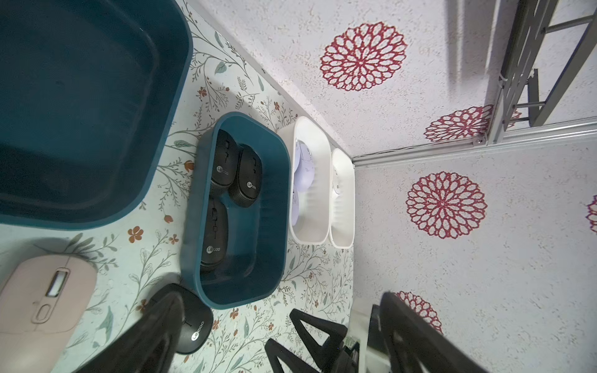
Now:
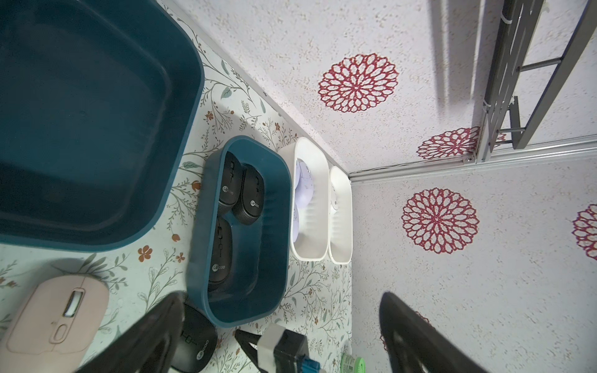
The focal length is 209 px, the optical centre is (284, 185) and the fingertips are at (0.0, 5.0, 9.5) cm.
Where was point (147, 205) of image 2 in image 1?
[132, 183]
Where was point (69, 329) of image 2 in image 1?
[53, 309]
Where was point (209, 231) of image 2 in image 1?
[200, 212]
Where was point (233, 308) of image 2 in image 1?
[229, 290]
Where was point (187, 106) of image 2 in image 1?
[174, 79]
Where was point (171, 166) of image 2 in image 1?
[157, 142]
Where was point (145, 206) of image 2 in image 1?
[130, 184]
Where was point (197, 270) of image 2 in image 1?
[190, 252]
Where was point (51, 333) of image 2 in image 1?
[33, 313]
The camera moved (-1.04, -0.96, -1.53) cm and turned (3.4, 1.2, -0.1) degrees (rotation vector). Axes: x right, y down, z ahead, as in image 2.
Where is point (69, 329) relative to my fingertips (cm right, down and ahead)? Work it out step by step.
Same point in image 1: (53, 309)
Lens distortion: small
Corrected for the turn = (53, 309) rotated by (-3.4, -1.2, 0.1) degrees = (33, 329)
Shift in x = 33 − 69 = -36 px
Pixels from centre = 33 − 284 = -251 px
Depth = (focal length × move right − pixels from centre × move ahead) / shift = (209 × (-1.04) − (-251) × (-1.53)) / (-36) = (-217.36 − 384.03) / (-36) = -601.39 / (-36) = 16.7 cm
Right of the camera ≈ -17.3 cm
Down from the camera ≈ 10.9 cm
Offset = (right, down, depth) − fingertips = (-17.3, 10.9, 16.7) − (0.0, 5.0, 9.5) = (-17.3, 5.9, 7.2) cm
Between the fingers? no
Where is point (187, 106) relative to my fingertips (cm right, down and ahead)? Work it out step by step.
Same point in image 1: (174, 79)
Lens distortion: small
Corrected for the turn = (174, 79) rotated by (-3.4, -1.2, 0.1) degrees = (172, 93)
Shift in x = 172 − 187 = -15 px
Pixels from centre = 172 − 284 = -112 px
Depth = (focal length × move right − pixels from centre × move ahead) / shift = (209 × (-1.04) − (-112) × (-1.53)) / (-15) = (-217.36 − 171.36) / (-15) = -388.72 / (-15) = 25.9 cm
Right of the camera ≈ -12.0 cm
Down from the camera ≈ -9.1 cm
Offset = (right, down, depth) − fingertips = (-12.0, -9.1, 25.9) − (0.0, 5.0, 9.5) = (-12.0, -14.1, 16.4) cm
Between the fingers? no
